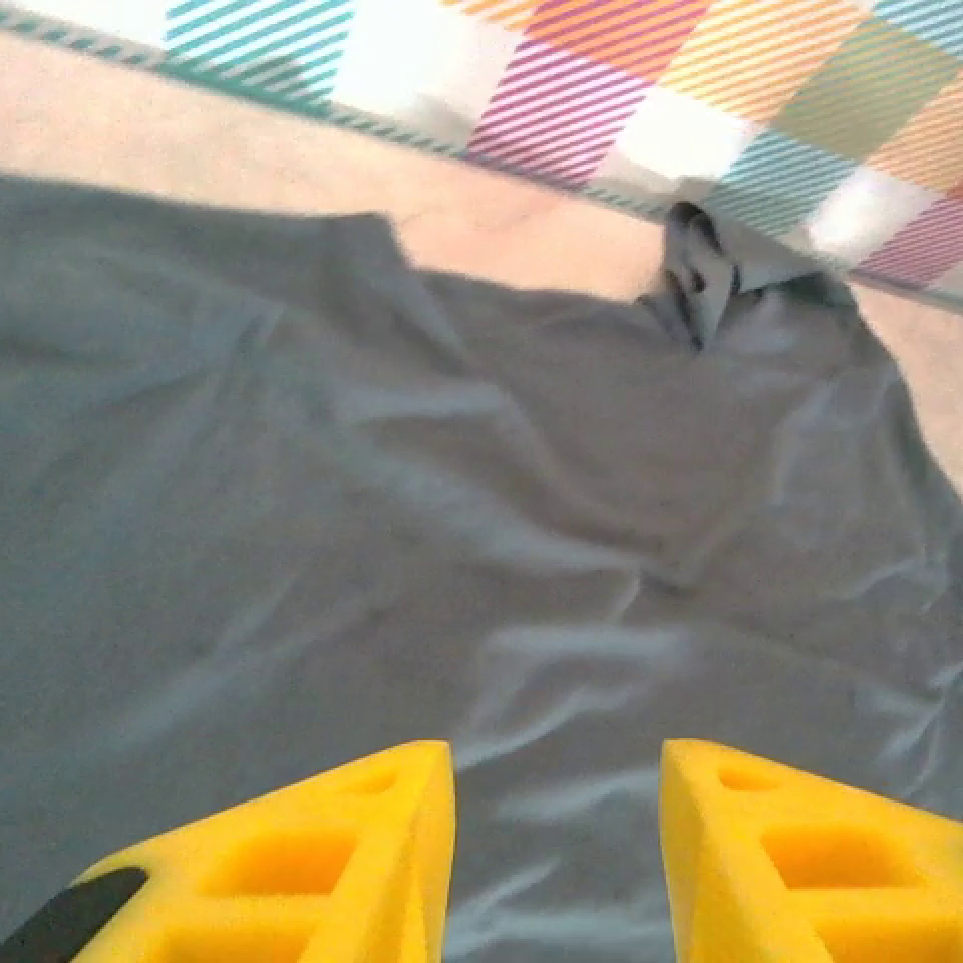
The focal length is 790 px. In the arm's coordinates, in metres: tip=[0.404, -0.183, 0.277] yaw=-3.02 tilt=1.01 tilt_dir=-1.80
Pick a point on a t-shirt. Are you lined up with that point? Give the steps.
T-shirt: pixel (422, 522)
Where the gripper would land, going straight down: (233, 848)
Error right in the image ~ 0.062 m
Error up in the image ~ 0.145 m
Image right, in the arm's axes = (cos(yaw), sin(yaw)) = (cos(-3.02), sin(-3.02)) = (-0.993, -0.121)
Image up, in the arm's axes = (-sin(yaw), cos(yaw)) = (0.121, -0.993)
Move = error right * image right + error up * image up = 0.062 * (-0.993, -0.121) + 0.145 * (0.121, -0.993) = (-0.044, -0.151) m
New position = tip + move = (0.404, -0.183) + (-0.044, -0.151) = (0.360, -0.334) m
Length of the move = sqrt((-0.044)**2 + (-0.151)**2) = 0.157 m
Lined up (within 0.02 m)? 0.157 >= 0.02, so no
